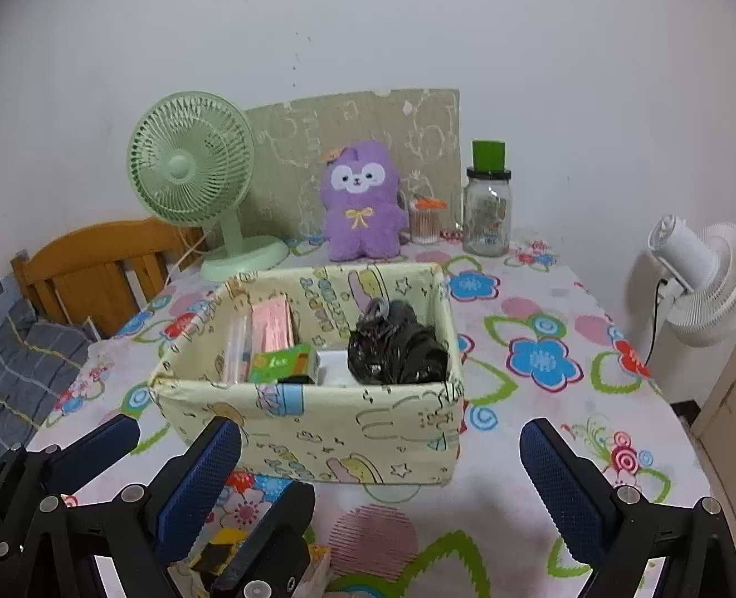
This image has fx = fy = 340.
**Question:** Measure how far the spot at pixel (352, 505) and the spot at pixel (496, 224) are from each other. Report lengths in cm.
**Answer:** 45.2 cm

**Question:** hey which is further back, the spot at pixel (496, 224) or the spot at pixel (209, 397)
**Answer:** The spot at pixel (496, 224)

**Question:** ok so the spot at pixel (549, 336) and the spot at pixel (352, 505), which one is further away from the camera in this shot
**Answer:** The spot at pixel (549, 336)

**Question:** If I'm looking through this camera, how far away is the spot at pixel (634, 473), in cm?
**Answer:** 18.0 cm

